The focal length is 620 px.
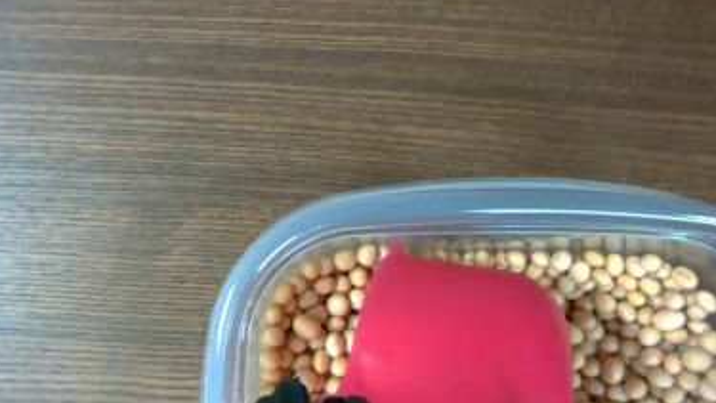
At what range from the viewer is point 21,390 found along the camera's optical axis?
21.6cm

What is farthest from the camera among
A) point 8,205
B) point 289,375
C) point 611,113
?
point 611,113

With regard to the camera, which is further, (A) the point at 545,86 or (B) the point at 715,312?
(A) the point at 545,86

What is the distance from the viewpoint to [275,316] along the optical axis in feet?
0.569

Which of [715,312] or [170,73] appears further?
[170,73]

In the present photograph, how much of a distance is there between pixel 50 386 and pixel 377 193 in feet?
0.479

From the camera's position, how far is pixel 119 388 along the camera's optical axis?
0.219 metres

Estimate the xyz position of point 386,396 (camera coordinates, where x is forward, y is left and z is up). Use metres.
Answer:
(0.141, -0.006, -0.044)

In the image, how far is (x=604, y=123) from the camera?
244 mm

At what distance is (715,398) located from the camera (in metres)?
0.190

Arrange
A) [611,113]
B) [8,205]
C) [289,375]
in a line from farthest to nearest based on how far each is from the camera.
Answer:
[611,113]
[8,205]
[289,375]

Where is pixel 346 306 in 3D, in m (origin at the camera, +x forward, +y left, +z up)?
(0.183, 0.004, -0.031)

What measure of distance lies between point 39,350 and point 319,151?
127 millimetres

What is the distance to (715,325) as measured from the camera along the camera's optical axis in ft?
0.629

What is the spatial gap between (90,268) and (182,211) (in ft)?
0.131

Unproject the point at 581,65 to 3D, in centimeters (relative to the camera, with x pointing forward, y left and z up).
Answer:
(24.6, -8.6, 5.3)

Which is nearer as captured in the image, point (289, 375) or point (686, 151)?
point (289, 375)

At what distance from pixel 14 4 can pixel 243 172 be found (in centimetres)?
11.4

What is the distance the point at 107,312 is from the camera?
0.728ft

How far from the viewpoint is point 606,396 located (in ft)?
0.639

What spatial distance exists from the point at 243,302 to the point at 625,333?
0.393ft

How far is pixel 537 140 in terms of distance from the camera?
0.241m

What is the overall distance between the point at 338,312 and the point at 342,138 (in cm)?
7.8
